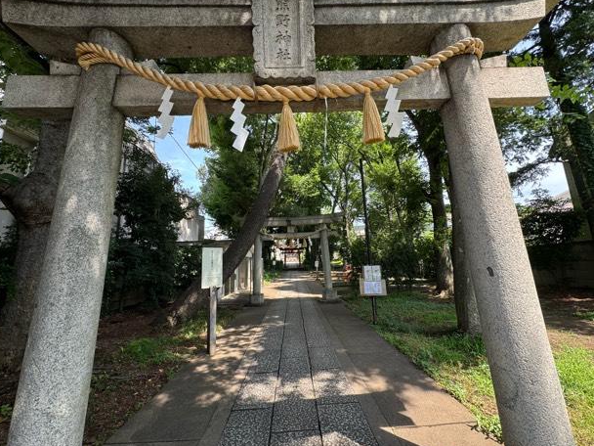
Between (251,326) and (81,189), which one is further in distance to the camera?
(251,326)

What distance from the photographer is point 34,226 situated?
14.1 feet

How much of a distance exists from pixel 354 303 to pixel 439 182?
17.7 ft

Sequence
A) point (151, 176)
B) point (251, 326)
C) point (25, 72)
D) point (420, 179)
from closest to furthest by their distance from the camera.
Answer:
1. point (25, 72)
2. point (251, 326)
3. point (151, 176)
4. point (420, 179)

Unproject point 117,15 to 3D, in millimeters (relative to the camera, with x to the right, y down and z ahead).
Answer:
(-1331, -1542, 2106)

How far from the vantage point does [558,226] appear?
1129 centimetres

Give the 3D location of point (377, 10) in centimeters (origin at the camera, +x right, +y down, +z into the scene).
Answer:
(62, -162, 215)

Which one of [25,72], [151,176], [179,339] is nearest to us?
[25,72]

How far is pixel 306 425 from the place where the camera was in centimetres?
276

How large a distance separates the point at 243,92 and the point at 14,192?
169 inches

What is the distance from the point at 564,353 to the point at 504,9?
17.4 ft

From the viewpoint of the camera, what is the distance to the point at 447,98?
7.07 feet

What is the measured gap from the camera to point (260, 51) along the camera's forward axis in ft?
7.06

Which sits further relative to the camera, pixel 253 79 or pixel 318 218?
pixel 318 218

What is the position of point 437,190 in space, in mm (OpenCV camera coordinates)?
(5175, -1203, 10361)

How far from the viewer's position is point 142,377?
4114mm

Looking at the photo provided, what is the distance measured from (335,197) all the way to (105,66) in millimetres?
22462

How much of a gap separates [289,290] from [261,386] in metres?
11.4

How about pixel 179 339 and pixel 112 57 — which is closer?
pixel 112 57

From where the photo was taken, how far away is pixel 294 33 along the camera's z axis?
2.19 meters

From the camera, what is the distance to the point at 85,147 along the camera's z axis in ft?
6.34

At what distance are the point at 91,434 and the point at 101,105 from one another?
3.05 metres

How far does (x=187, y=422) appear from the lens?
9.62 feet
